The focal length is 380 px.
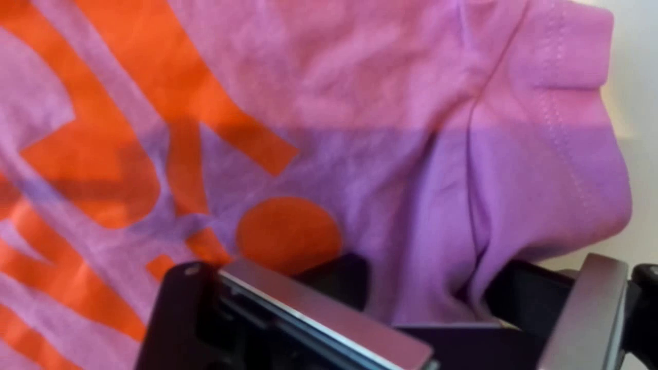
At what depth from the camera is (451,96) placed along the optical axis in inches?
4.96

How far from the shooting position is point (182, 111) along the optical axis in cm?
12.5

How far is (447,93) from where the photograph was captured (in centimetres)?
12.6

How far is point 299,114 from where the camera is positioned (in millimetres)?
125

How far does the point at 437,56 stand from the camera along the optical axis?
0.126 metres

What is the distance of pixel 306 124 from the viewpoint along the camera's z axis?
125 millimetres
